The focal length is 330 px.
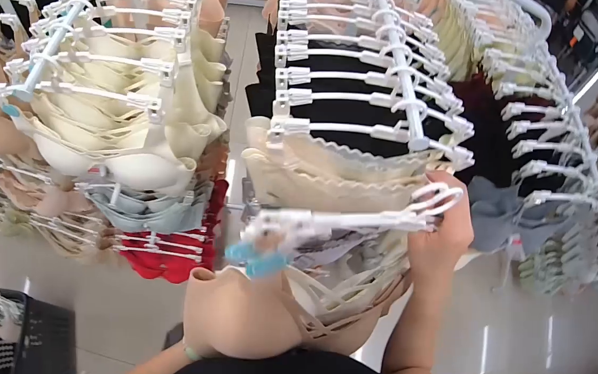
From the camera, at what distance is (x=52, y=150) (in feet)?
1.40

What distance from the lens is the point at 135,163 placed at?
468 mm

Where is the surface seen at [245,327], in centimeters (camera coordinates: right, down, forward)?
(-4.6, 13.5, 29.4)

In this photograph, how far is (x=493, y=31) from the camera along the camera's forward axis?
20.52 inches

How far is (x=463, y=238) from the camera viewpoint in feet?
0.98

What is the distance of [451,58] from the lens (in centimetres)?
63.1

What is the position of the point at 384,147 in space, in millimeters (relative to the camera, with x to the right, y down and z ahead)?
(122, -53, 453)

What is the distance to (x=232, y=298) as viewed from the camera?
0.28 m

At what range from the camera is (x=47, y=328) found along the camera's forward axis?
2.807 feet

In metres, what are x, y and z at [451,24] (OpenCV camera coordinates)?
(0.363, -0.344, 0.615)

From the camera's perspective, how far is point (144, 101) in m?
0.32

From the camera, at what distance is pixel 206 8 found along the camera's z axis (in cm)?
56.6
